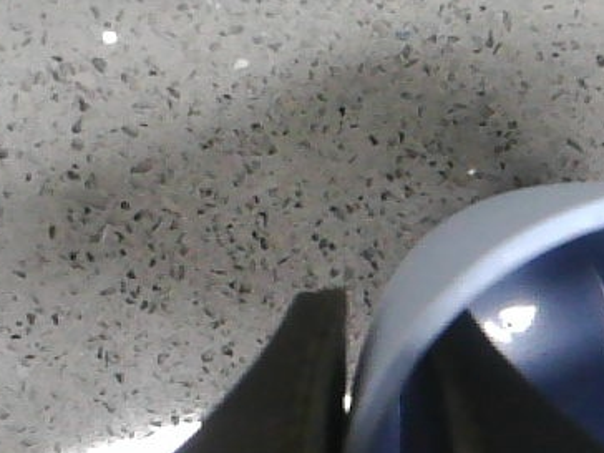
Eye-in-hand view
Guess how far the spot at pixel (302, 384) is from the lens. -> 0.093 meters
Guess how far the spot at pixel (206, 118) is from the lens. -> 0.186 meters
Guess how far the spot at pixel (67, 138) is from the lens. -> 0.185 meters
